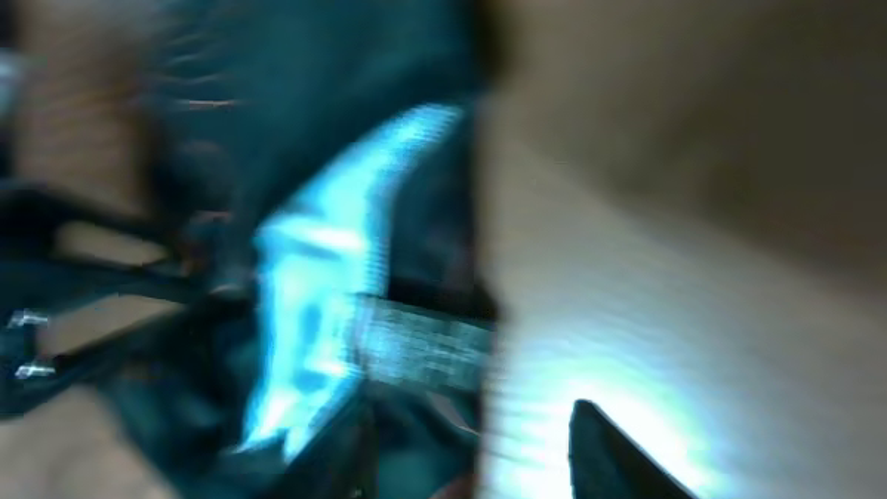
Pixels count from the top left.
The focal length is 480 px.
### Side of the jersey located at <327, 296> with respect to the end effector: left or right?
left

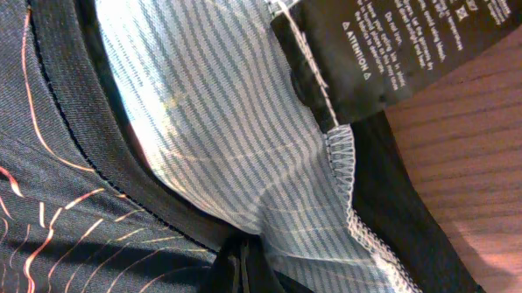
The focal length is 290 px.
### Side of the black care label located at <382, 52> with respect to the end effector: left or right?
right

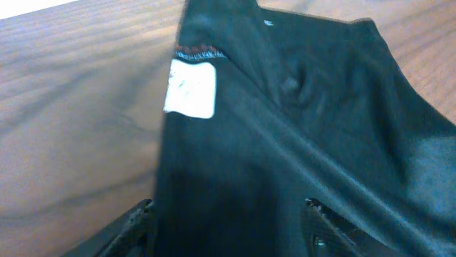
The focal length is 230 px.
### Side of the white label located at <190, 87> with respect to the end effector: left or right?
left

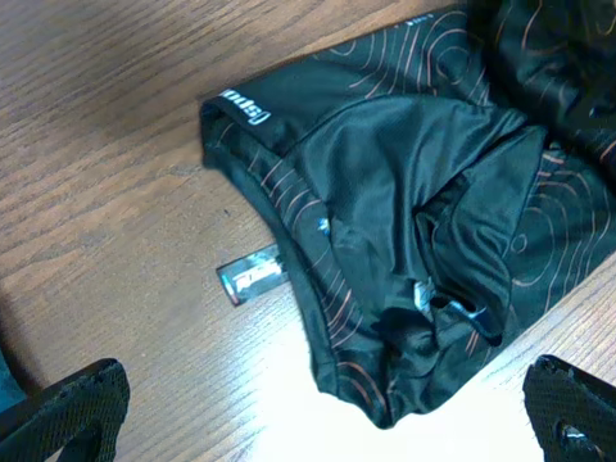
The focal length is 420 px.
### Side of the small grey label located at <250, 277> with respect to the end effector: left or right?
left

